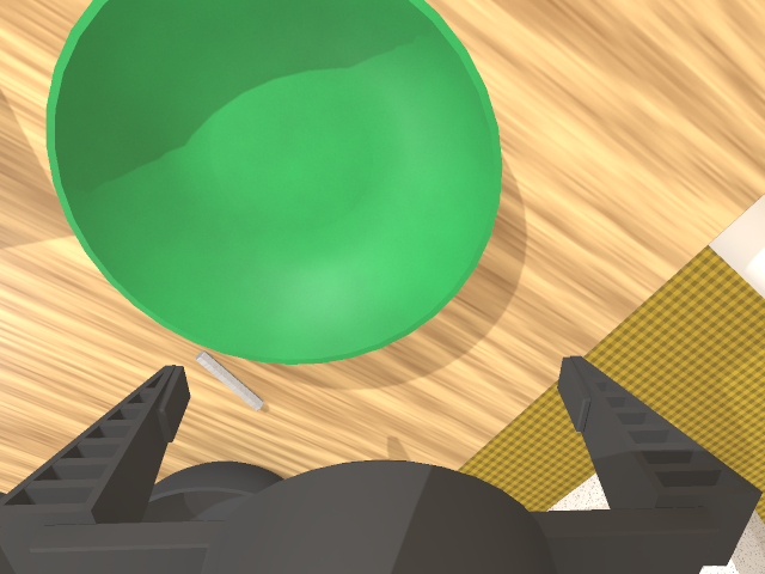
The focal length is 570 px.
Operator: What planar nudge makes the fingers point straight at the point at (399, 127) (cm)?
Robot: Roughly 1.2 centimeters right and 4.3 centimeters up.
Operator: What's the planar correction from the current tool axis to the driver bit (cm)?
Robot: Adjust 7.8 centimeters left and 9.7 centimeters down.
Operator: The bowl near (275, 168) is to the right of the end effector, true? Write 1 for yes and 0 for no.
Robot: 0
